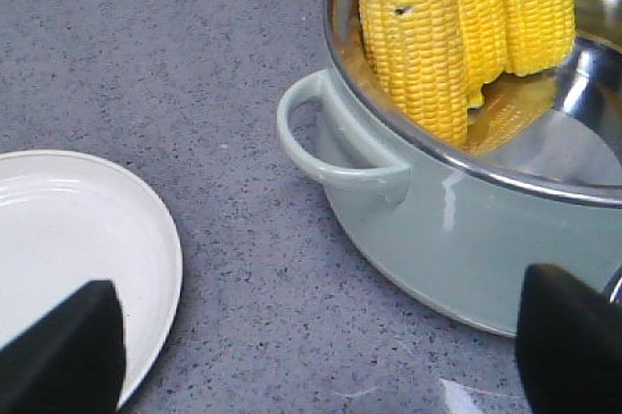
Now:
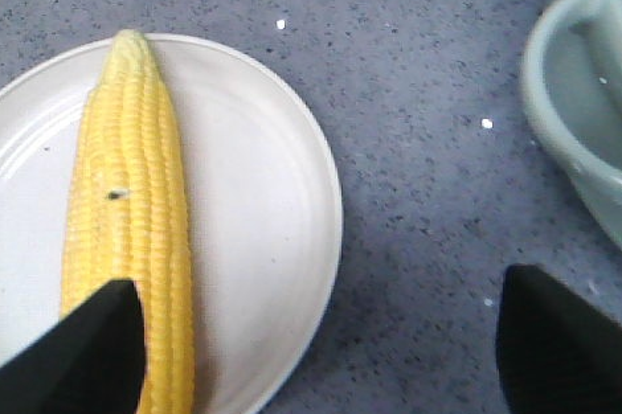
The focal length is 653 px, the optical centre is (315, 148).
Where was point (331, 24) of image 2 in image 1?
[177, 144]
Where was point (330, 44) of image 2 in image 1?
[176, 156]
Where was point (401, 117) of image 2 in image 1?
[230, 203]
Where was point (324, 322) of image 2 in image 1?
[168, 353]
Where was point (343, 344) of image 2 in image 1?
[182, 368]
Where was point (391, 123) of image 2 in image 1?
[222, 208]
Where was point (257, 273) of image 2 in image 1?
hidden
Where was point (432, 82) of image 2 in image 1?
[252, 179]
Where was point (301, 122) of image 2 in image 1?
[150, 203]
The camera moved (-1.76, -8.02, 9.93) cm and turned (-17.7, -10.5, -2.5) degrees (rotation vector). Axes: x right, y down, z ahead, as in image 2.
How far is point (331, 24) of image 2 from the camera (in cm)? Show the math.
Match in image 1: (177, 144)
Lens distortion: small
Without the rotation = (177, 144) rotated by (17.7, 10.5, 2.5) degrees = (300, -67)
Disparity in y = -67 - 24 = -91 px
Pixels from centre = -67 - 148 = -215 px
Depth = (focal length × move down - pixels from centre × move ahead) / disparity = (653 × (-8.02) - (-215) × 9.93) / (-91) = (-5237.06 - (-2134.95)) / (-91) = -3102.11 / (-91) = 34.1 cm
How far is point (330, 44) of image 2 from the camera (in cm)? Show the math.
Match in image 1: (176, 156)
Lens distortion: small
Without the rotation = (176, 156) rotated by (17.7, 10.5, 2.5) degrees = (299, -54)
Disparity in y = -54 - 44 = -98 px
Pixels from centre = -54 - 148 = -202 px
Depth = (focal length × move down - pixels from centre × move ahead) / disparity = (653 × (-8.02) - (-202) × 9.93) / (-98) = (-5237.06 - (-2005.86)) / (-98) = -3231.2 / (-98) = 33.0 cm
